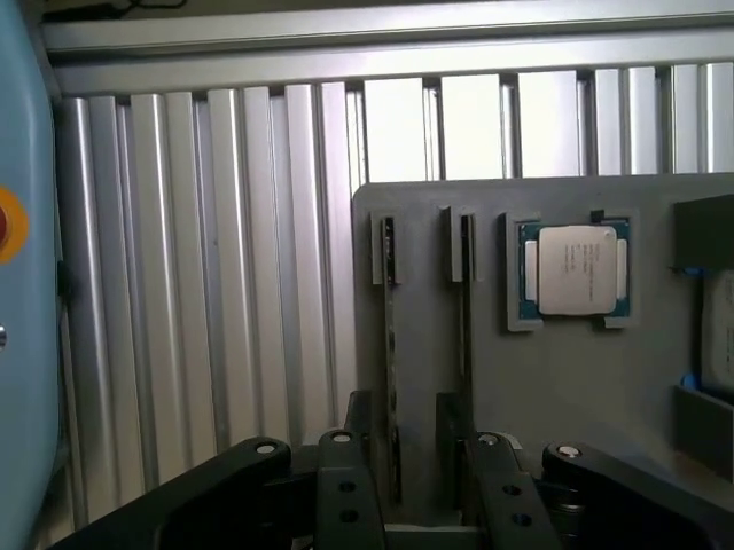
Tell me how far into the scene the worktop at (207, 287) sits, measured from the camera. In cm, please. ~24.1 cm
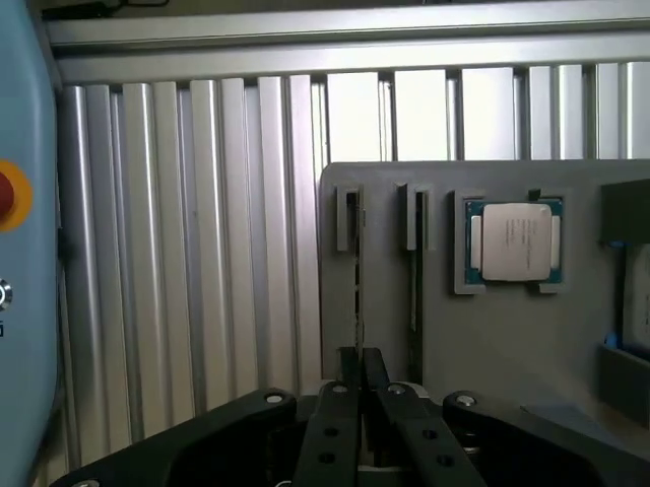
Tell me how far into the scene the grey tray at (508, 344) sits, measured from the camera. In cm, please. ~23.1 cm
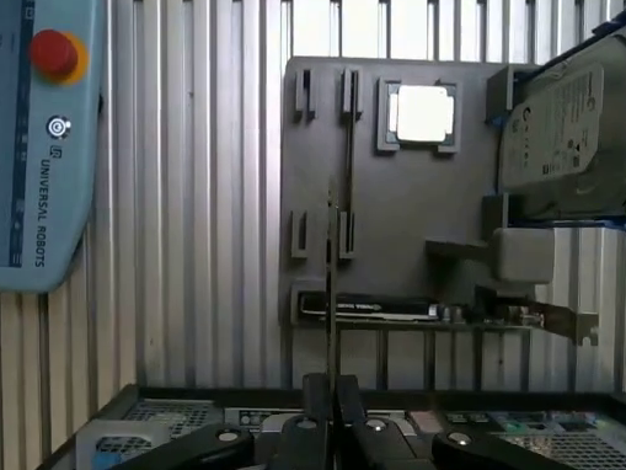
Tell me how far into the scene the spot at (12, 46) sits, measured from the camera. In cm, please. ~34.6 cm
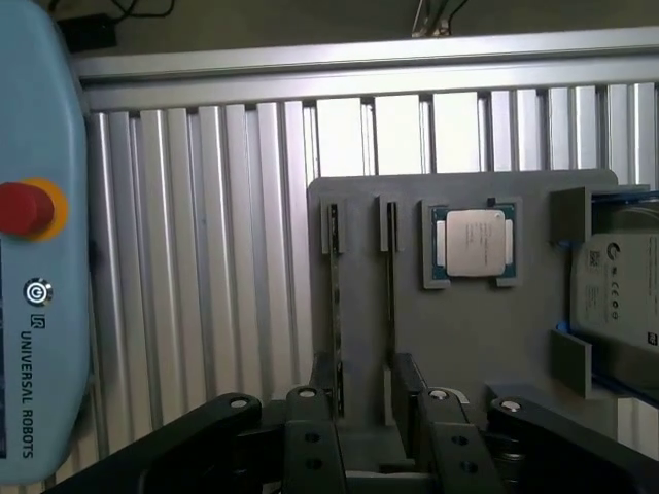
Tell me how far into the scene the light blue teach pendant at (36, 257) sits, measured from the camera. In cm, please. ~24.1 cm
